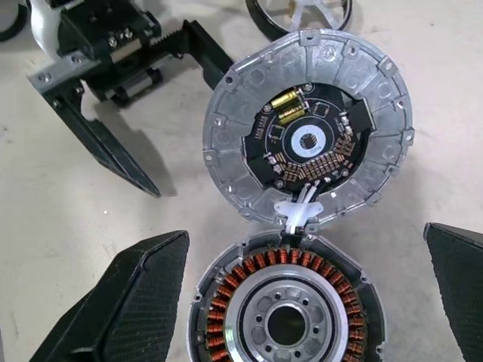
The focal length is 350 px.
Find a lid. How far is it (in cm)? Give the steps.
Pixel: (308, 132)
Opposite edges: (211, 176), (404, 84)
Apparent size = √((404 − 211)² + (176 − 84)²) = 214 px
True size ≈ 8.7 cm
Distance = focal length × true size / apparent size = 350 × 8.7 / 214 = 14.2 cm
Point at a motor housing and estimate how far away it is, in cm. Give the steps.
Pixel: (288, 331)
Opposite edges: (188, 325), (384, 325)
Apparent size = 384 − 188 = 196 px
True size ≈ 8.9 cm
Distance = focal length × true size / apparent size = 350 × 8.9 / 196 = 15.9 cm
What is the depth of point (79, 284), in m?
0.190
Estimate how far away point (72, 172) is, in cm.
21.3
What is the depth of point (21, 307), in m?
0.184
